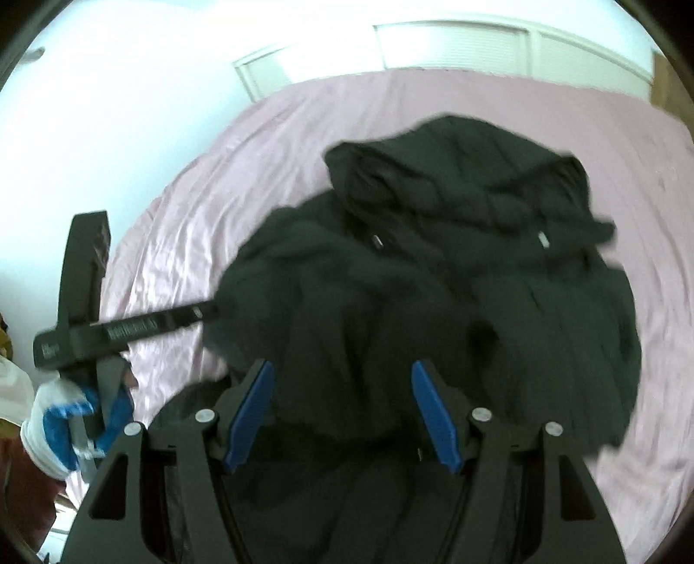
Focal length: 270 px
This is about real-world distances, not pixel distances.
The spot at <308, 100> and the spot at <385, 97>: distance? A rough figure will do. Answer: 32 centimeters
Which object, the spot at <230, 244> or the spot at <191, 87>, has more distance to the camera? Answer: the spot at <191, 87>
the depth at the spot at <201, 377>? A rough figure will do. Answer: 32 centimeters
nearer the camera? the spot at <482, 479> or the spot at <385, 97> Answer: the spot at <482, 479>
Please compute the straight-line distance between the spot at <191, 87> and the spot at <482, 479>. A rough figure will do. Answer: 156 centimeters
